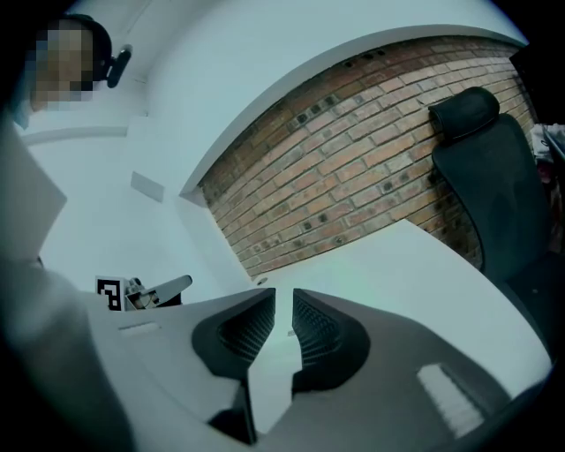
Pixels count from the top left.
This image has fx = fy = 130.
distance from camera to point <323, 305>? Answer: 7.3 cm
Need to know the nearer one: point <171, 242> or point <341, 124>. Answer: point <341, 124>
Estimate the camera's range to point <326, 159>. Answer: 48.6 cm
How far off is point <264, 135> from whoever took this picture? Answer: 54.0 cm
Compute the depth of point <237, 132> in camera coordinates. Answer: 50.3 cm
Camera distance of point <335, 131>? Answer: 44.2 cm
